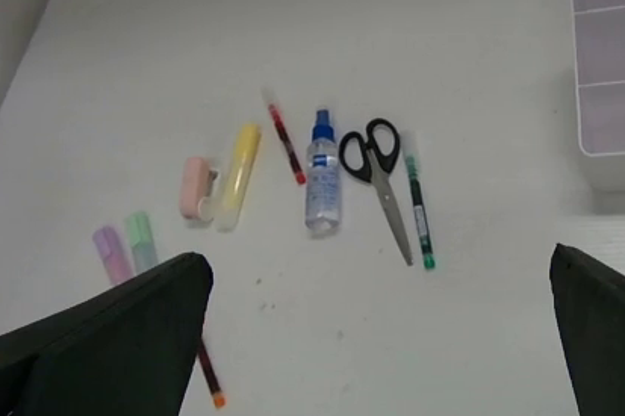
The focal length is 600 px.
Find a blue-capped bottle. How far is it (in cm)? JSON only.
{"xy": [324, 152], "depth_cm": 58.6}
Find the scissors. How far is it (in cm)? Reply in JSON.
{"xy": [377, 165], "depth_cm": 58.4}
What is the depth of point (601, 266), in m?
0.13
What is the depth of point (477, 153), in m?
0.56
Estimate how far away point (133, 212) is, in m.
0.68
